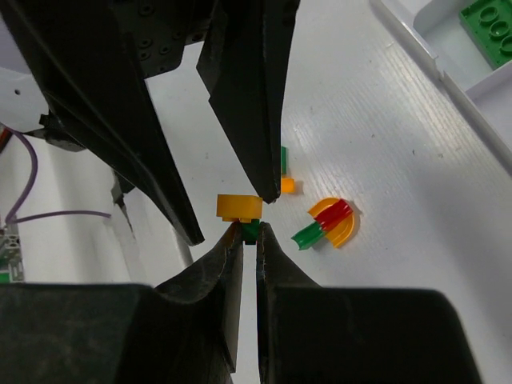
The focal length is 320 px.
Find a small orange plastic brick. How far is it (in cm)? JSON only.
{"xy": [242, 208], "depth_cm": 13.0}
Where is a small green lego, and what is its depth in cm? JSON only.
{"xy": [486, 19], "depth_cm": 25.6}
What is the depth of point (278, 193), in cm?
14.5
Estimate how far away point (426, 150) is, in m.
0.283
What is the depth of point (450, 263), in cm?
26.5
